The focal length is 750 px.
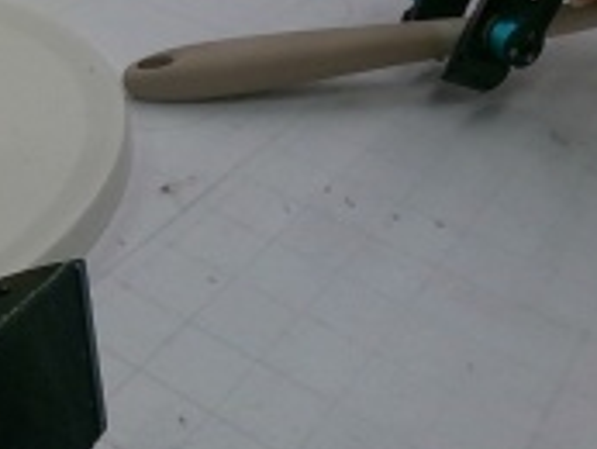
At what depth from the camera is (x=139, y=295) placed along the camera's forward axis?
20.9cm

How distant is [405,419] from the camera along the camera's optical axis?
17.9 centimetres

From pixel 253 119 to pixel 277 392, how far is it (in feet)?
0.397

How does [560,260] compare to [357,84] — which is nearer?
[560,260]

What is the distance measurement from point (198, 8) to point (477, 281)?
193mm

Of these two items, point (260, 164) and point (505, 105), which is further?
point (505, 105)

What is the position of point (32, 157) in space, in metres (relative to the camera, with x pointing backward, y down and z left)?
(-0.235, -0.020, 0.079)

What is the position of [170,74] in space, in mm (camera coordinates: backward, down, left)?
(-275, -53, 45)

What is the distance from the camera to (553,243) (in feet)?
0.752

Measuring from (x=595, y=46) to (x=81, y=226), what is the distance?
0.241 metres

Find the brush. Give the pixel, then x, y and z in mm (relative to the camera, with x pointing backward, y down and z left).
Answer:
(305, 56), at (-278, -61, -3)

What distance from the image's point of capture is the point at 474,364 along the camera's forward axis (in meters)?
0.193

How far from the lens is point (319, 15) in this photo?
0.340 m

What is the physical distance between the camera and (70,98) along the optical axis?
10.31 inches

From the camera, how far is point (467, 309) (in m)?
0.208

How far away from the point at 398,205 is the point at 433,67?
0.093m

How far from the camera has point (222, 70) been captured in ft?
0.905
